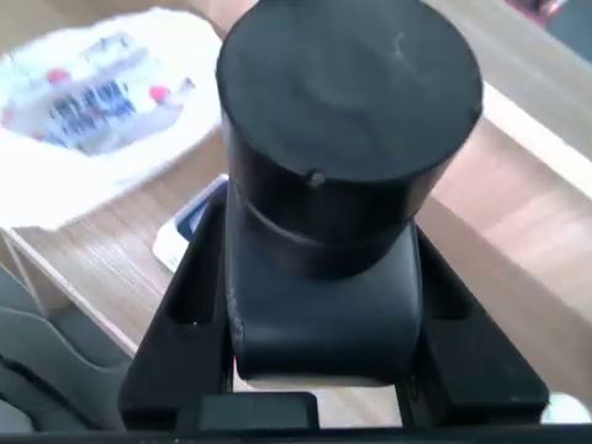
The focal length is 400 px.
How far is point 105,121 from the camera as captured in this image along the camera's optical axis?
514 mm

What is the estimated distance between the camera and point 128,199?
1.544 ft

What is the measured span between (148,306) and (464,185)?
48.2cm

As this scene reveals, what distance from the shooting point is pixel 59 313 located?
958mm

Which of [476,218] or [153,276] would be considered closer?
[153,276]

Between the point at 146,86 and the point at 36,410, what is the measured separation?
2.581 ft

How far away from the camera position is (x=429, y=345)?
0.265 feet

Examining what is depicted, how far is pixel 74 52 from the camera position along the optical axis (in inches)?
19.23

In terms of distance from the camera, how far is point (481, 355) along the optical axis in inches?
3.10

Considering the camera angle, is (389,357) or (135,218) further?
(135,218)

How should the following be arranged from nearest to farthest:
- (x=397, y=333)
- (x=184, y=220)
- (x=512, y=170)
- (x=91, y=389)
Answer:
1. (x=397, y=333)
2. (x=184, y=220)
3. (x=512, y=170)
4. (x=91, y=389)

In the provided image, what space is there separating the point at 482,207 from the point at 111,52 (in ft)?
1.893

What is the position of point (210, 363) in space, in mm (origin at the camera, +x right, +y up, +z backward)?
(-16, -26, -74)

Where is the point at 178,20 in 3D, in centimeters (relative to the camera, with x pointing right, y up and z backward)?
(-15.4, 26.2, -50.7)

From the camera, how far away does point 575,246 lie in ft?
1.956

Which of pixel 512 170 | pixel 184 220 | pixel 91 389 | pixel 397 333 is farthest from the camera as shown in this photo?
pixel 91 389

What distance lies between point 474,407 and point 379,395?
0.455 meters

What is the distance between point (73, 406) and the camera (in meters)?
0.884

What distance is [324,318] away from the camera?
77 millimetres

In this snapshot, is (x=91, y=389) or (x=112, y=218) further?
(x=91, y=389)

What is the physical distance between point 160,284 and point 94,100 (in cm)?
27.5

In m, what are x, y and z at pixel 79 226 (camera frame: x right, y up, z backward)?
(-0.242, -0.005, -0.429)
